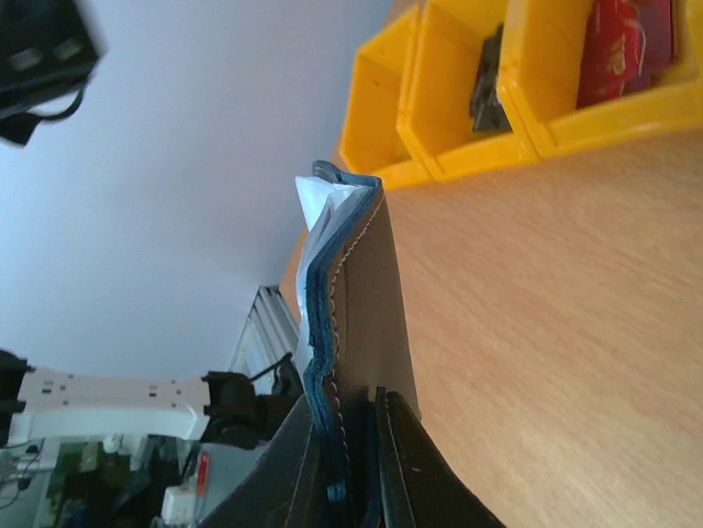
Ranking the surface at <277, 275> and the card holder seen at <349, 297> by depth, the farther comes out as the surface at <277, 275>.
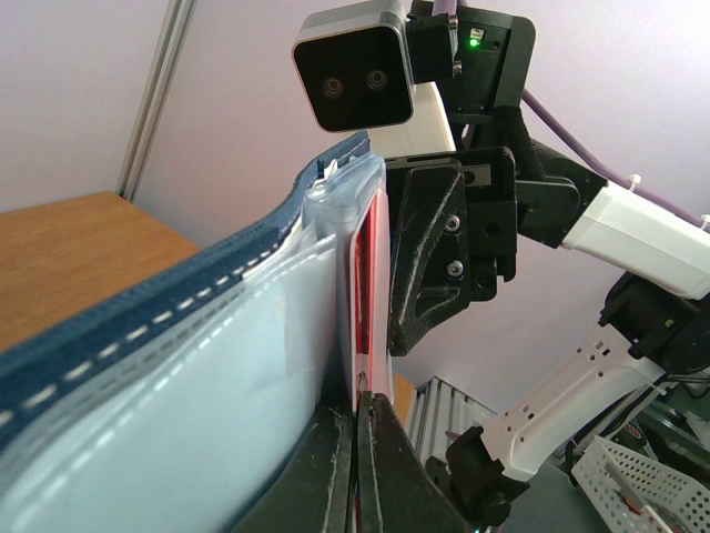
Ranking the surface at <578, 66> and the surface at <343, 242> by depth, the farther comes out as the surface at <578, 66>.
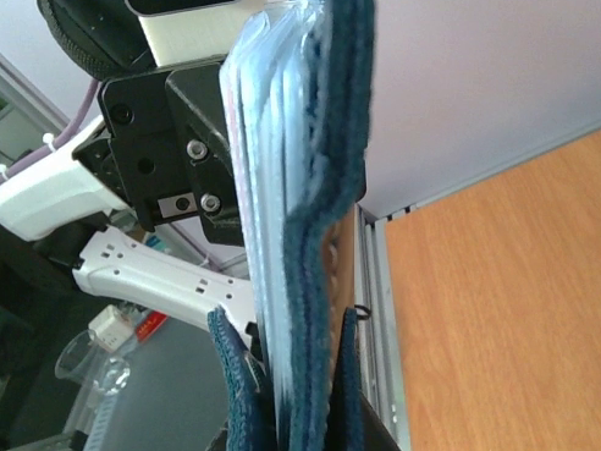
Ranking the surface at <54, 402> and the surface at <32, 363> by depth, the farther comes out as the surface at <32, 363>.
